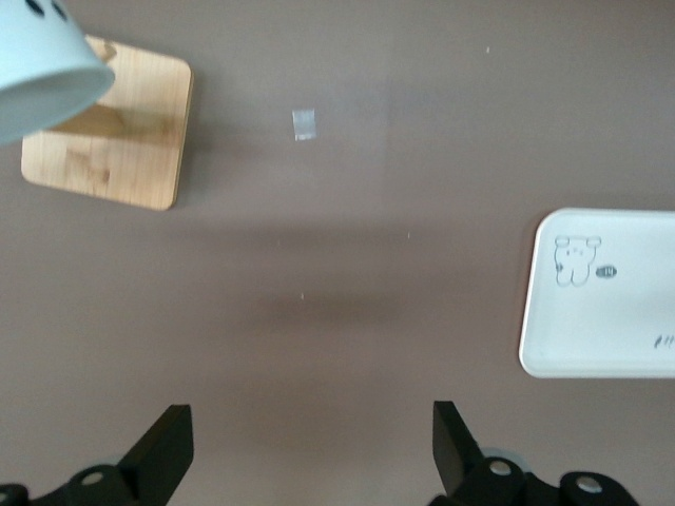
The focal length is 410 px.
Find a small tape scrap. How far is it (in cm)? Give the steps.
Pixel: (304, 123)
Edges: (303, 110), (305, 139)
Size in pixels = √((305 - 303)² + (139 - 110)²) = 29 px
Real size ≈ 3.2 cm
Depth = focal length × real size / size in pixels = 410 × 3.2 / 29 = 45.2 cm
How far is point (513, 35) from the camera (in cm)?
44.1
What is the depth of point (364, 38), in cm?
43.3
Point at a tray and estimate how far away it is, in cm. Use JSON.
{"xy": [606, 307], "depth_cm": 52.0}
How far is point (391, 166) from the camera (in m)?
0.466
